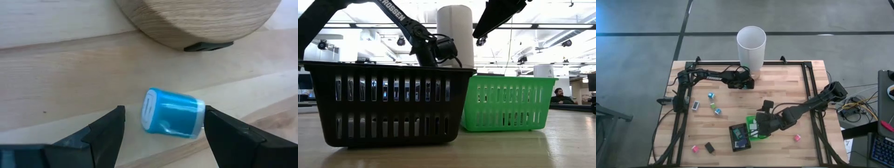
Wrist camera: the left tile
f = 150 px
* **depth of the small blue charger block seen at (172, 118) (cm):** 9
